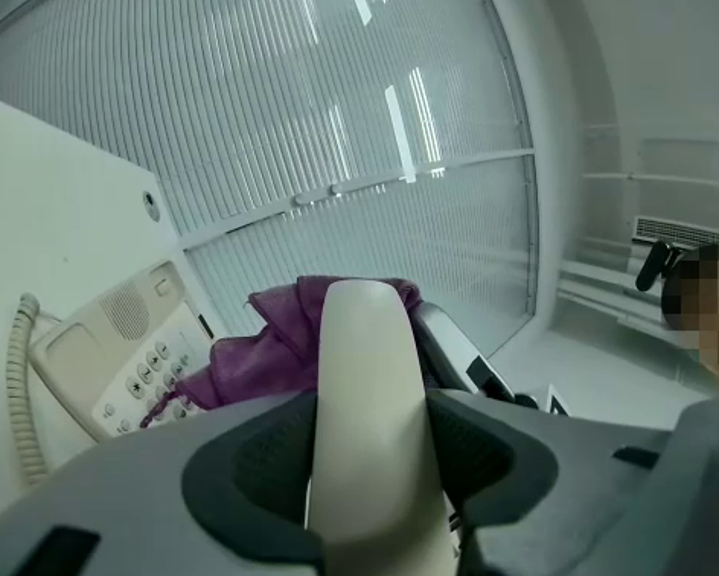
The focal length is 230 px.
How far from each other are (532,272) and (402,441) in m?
1.634

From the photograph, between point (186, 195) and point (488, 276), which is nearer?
point (186, 195)

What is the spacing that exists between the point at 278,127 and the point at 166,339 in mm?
578

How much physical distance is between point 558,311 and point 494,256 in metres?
1.163

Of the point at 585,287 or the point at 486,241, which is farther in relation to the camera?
the point at 585,287

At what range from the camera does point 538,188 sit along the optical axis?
104.9cm

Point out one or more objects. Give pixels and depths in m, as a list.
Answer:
- handset (377, 438): 0.078 m

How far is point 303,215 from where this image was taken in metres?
0.633

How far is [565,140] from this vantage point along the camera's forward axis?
1.097 m

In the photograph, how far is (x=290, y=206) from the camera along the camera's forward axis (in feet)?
1.890

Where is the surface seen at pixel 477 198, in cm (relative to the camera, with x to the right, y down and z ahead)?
(52.3, -39.6, 90.6)

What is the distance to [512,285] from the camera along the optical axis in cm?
120.2

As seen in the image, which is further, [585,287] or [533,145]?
[585,287]

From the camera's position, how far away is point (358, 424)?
0.082 m

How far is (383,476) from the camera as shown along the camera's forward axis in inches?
2.71

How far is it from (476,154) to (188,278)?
1.113 metres

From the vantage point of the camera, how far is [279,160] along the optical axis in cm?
55.4

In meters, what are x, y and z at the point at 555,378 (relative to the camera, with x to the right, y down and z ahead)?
(1.298, 0.629, 1.196)
